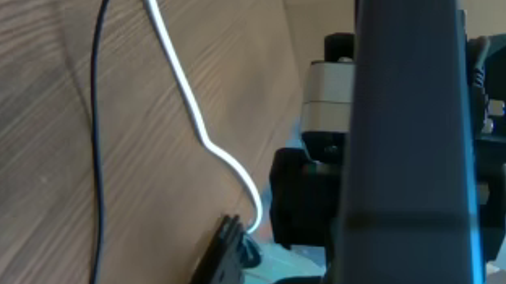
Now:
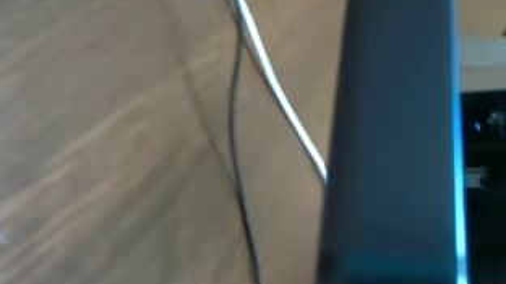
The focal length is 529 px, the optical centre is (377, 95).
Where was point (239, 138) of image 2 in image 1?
[103, 62]
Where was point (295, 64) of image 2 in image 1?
out of view
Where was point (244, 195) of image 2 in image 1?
[100, 126]
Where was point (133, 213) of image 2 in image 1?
out of view
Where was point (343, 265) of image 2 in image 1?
on the gripper
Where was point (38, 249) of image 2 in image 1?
out of view
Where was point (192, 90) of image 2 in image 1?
out of view
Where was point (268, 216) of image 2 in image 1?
[125, 153]
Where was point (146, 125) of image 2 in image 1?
out of view
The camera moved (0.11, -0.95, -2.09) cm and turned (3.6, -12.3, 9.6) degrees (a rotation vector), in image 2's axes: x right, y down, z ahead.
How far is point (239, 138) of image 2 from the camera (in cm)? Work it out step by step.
Same point in image 1: (103, 62)
Lens distortion: small
With the camera's turn undone = (103, 62) rotated by (-3.6, 12.3, -9.6) degrees = (235, 130)
Shift in y = 130 − 138 = -8 px, too small to triangulate
Depth by eye ≈ 53.1 cm
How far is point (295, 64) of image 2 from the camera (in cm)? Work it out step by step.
Same point in image 1: out of view, so can't triangulate
Depth by eye ≈ 67.2 cm
